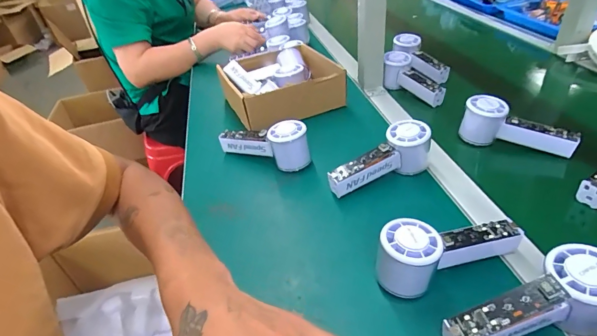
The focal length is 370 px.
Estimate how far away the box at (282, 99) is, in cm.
69.7
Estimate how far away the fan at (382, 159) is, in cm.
50.0
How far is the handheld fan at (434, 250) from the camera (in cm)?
37.1
